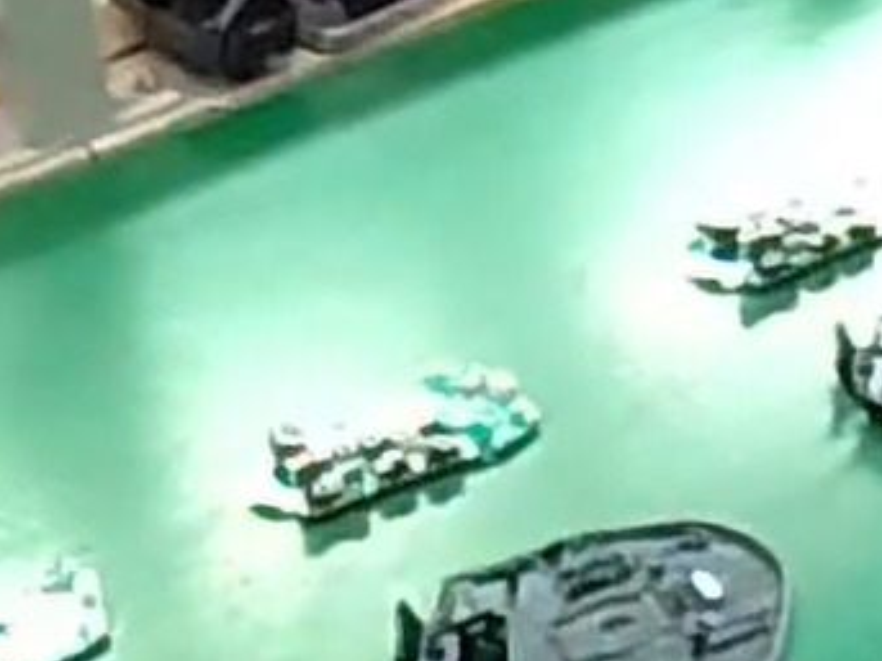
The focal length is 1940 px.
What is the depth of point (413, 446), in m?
0.632
